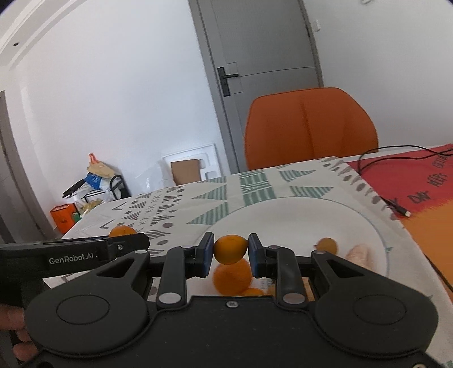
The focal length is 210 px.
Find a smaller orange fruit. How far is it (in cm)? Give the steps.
Pixel: (230, 249)
Edges: (229, 264), (231, 234)
Size in pixels = √((231 − 229)² + (264 − 234)²) = 30 px
True size ≈ 1.8 cm
Distance = focal length × true size / size in pixels = 210 × 1.8 / 30 = 12.6 cm
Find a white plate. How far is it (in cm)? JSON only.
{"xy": [297, 218], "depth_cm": 25.8}
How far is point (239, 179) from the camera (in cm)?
45.9
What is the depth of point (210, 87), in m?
1.47
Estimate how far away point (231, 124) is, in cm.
159.0
